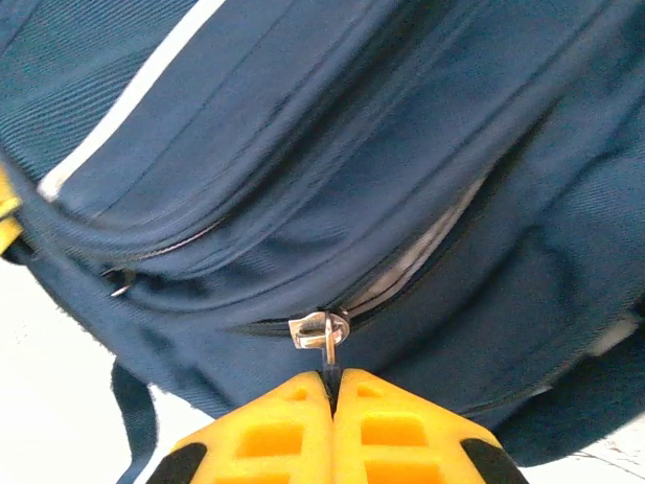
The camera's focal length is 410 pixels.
> Quick one: depth of pixel (528, 469)? Reply in plain English.
6.7in or so.
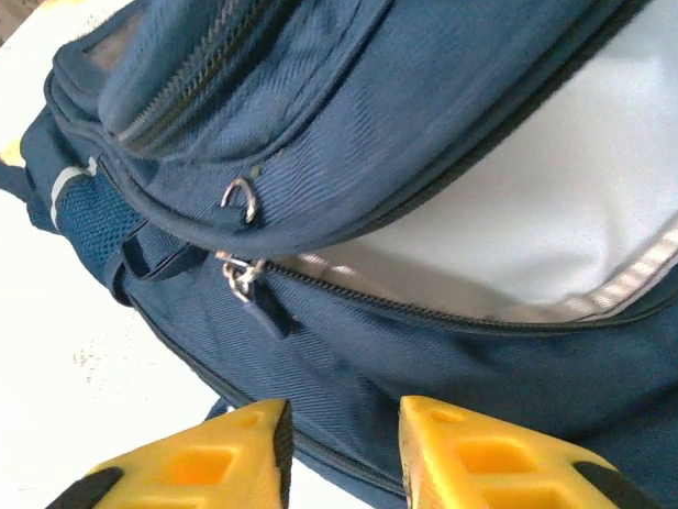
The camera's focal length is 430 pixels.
> Quick one: depth of pixel (634, 401)? Reply in plain English.
5.0in or so.
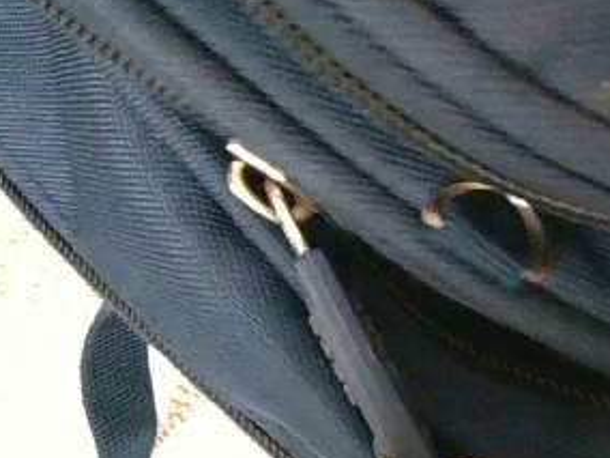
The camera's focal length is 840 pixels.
> Quick one: depth of pixel (39, 403)? Reply in plain English.
8.6in or so.
